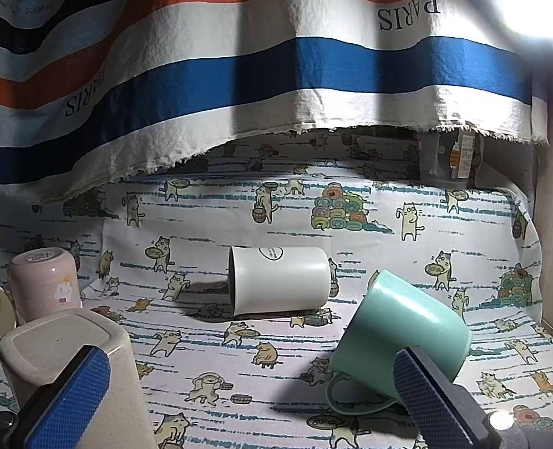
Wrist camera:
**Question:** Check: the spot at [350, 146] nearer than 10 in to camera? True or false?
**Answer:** False.

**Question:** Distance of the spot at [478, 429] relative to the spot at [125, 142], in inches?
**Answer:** 15.5

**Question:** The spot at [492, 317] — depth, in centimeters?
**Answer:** 39.3

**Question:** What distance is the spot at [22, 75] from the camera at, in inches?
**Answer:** 17.2

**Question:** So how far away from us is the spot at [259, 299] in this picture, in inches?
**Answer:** 14.3

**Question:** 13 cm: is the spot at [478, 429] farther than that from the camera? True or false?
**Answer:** False.

